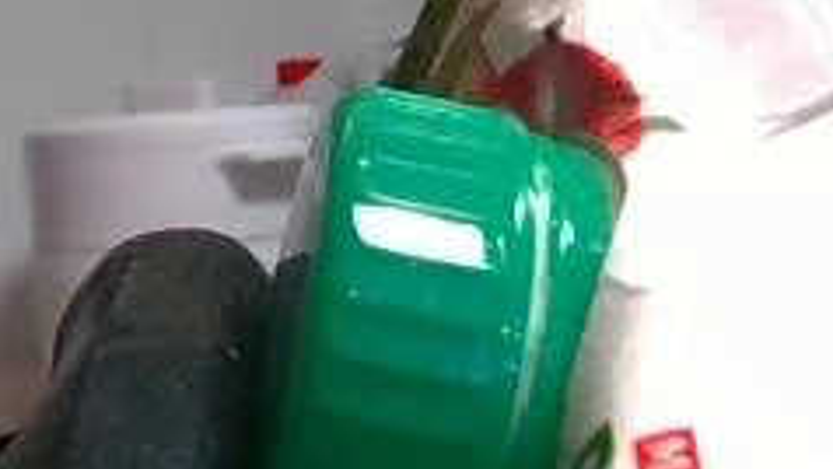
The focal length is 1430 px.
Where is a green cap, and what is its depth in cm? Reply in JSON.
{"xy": [404, 369], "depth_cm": 6.8}
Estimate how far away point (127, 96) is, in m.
1.051
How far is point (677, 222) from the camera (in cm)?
7.0
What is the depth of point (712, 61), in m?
0.079
